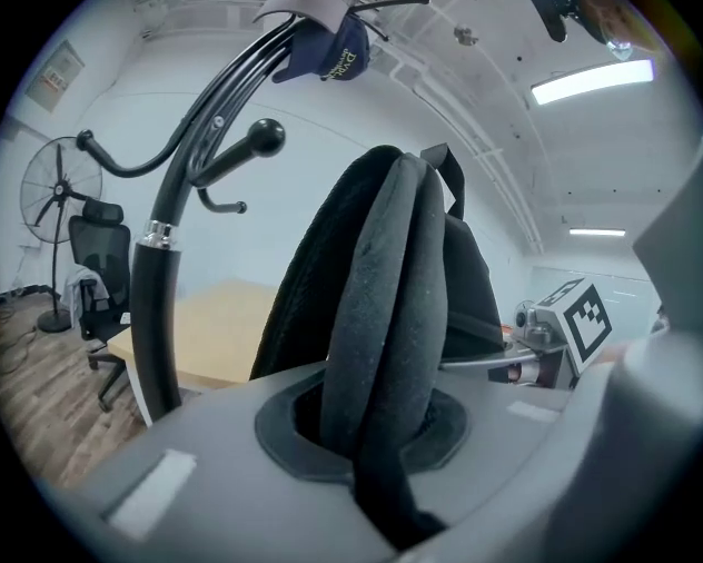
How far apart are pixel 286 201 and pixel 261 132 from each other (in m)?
1.25

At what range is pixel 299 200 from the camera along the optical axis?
1.15 meters

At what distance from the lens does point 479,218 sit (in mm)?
2040

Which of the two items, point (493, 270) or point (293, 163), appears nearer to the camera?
point (293, 163)

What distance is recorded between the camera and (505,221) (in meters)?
2.43

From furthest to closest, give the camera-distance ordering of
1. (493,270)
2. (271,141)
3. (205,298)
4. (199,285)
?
(493,270)
(199,285)
(205,298)
(271,141)

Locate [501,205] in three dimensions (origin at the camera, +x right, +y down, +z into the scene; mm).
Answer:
(2773, -1400, 2312)

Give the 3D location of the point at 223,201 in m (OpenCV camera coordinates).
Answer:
(-0.903, -0.551, 0.942)

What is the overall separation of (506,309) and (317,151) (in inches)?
174.02

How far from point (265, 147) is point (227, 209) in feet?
0.62

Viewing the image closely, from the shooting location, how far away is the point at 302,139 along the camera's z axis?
106.3 centimetres

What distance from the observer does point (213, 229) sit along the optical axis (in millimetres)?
945

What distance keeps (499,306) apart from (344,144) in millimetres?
3765

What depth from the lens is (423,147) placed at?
1482mm

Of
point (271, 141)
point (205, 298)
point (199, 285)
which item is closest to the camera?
point (271, 141)

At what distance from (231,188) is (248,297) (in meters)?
0.83

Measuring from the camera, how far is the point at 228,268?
1.03m

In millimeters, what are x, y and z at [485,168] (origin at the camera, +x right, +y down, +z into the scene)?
(1686, -1415, 1513)

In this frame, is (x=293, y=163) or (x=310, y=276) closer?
(x=310, y=276)

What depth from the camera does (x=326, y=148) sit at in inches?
45.04

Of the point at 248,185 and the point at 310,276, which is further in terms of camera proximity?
the point at 248,185

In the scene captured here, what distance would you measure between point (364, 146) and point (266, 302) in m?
1.50

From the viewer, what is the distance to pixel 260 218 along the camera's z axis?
1.07 metres
